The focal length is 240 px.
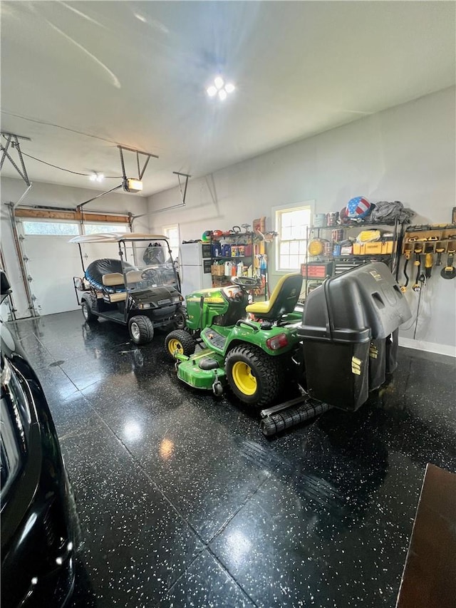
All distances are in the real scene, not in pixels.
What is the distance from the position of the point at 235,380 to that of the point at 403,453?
1.44 m

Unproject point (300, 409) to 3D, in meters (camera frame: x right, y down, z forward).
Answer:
(0.64, 0.93, 2.12)

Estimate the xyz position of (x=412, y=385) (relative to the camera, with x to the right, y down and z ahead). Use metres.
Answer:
(2.03, 0.90, 2.65)

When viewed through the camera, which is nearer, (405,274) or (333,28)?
(333,28)

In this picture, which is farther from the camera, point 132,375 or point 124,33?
point 132,375

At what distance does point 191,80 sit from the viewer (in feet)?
8.89

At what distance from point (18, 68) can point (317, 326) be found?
388 centimetres

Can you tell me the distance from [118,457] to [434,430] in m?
2.58

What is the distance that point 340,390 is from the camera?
1.70 m

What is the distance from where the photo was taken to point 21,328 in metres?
5.49

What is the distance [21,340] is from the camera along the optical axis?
183 inches

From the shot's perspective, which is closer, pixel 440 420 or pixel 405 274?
pixel 440 420

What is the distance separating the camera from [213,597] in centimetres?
109

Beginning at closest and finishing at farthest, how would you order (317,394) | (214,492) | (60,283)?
(214,492) < (317,394) < (60,283)

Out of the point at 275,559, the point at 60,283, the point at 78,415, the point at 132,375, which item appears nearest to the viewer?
the point at 275,559

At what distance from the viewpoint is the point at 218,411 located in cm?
235

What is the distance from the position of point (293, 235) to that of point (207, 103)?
2700mm

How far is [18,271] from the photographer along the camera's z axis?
6199 mm

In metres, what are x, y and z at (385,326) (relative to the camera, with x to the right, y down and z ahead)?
(1.09, 0.16, 1.67)

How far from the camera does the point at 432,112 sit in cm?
315

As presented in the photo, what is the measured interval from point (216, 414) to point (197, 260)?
399 centimetres

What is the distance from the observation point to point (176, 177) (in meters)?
6.43

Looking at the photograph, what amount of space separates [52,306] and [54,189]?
322cm
